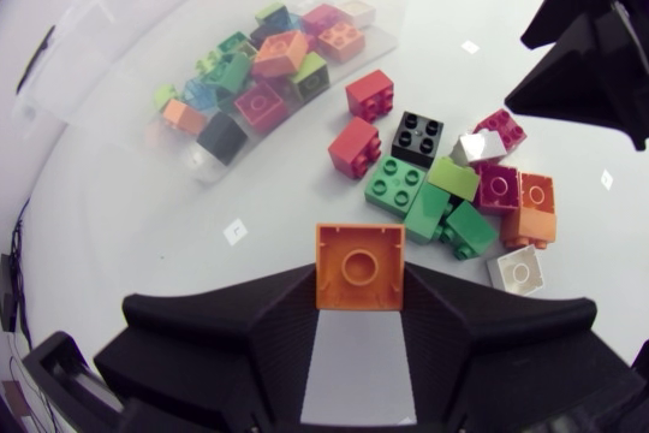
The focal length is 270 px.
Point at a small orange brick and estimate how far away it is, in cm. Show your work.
Position in the image: (361, 260)
Edges: (316, 267), (403, 267)
Size in the image = 403 - 316 = 87 px
Actual size ~ 3.2 cm
Depth = focal length * actual size / size in the image = 270 * 3.2 / 87 = 9.9 cm
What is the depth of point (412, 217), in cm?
15.8
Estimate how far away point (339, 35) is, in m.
0.18
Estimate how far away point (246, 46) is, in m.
0.13
